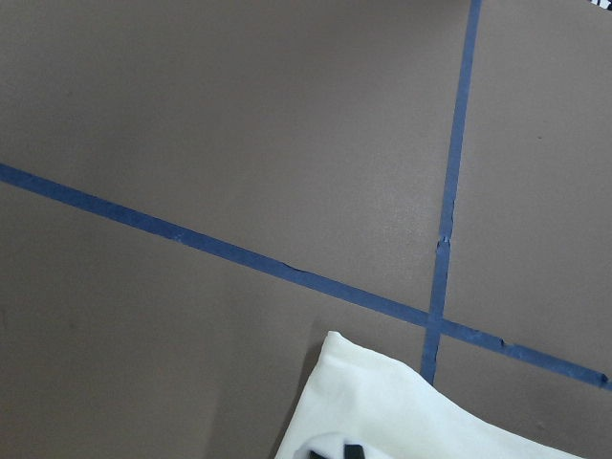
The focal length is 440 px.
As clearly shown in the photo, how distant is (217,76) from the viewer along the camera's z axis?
31.2 centimetres

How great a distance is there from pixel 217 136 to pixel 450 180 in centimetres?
17.0

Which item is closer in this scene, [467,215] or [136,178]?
[136,178]

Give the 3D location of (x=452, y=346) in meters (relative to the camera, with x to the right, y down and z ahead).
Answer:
(0.091, 0.071, 0.277)

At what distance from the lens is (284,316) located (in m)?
0.258

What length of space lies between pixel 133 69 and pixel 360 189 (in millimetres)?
172

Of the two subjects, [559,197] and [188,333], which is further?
[559,197]

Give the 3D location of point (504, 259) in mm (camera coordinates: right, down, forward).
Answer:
(139, 19, 313)

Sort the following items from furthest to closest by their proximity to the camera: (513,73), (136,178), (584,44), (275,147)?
(584,44)
(513,73)
(275,147)
(136,178)

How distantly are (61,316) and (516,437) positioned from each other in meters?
0.259

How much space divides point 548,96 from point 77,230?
39.1 centimetres

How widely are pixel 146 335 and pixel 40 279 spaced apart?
2.47 inches

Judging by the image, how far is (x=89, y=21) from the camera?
0.304 metres

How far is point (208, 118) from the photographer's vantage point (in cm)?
29.7

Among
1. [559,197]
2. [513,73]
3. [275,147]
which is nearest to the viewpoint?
[275,147]

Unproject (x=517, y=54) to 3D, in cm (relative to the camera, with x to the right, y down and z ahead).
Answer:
(19.3, -16.3, 40.6)

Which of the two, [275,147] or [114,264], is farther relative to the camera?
[275,147]

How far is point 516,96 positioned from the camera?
0.383m

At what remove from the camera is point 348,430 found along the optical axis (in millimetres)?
236

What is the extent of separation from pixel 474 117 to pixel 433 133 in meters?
0.047

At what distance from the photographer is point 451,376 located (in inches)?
10.61

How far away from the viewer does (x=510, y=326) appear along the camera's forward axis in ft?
0.961

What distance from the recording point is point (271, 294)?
261 millimetres
